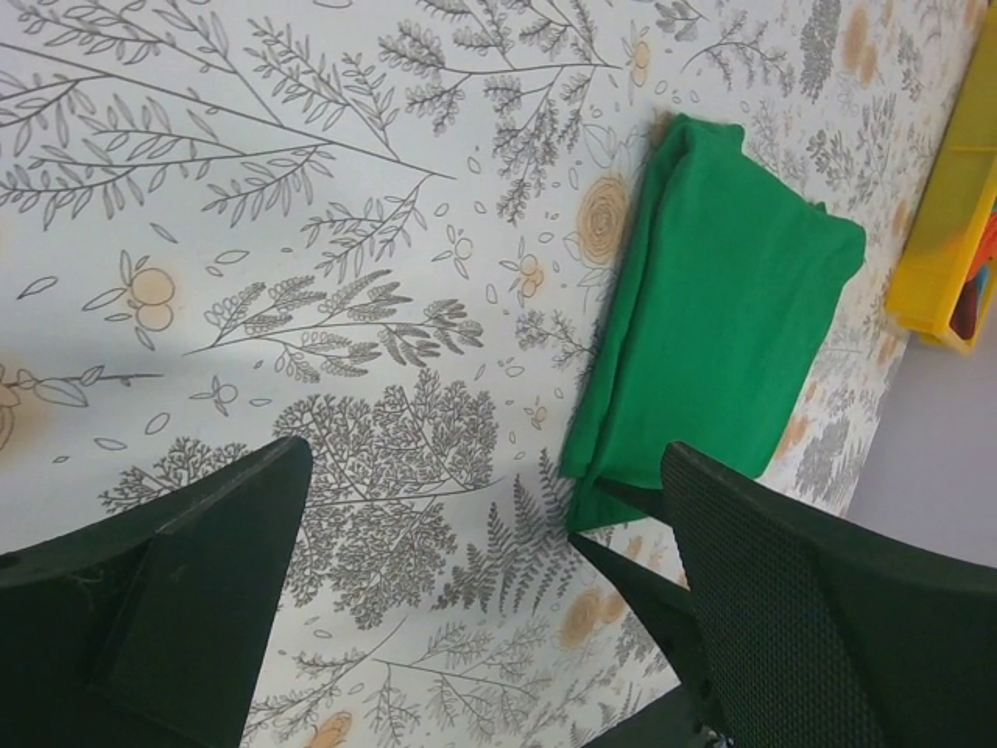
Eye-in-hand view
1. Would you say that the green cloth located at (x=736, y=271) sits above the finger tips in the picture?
yes
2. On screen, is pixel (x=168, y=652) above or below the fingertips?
below
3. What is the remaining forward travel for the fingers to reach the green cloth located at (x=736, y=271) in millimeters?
180 millimeters
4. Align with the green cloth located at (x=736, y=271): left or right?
right
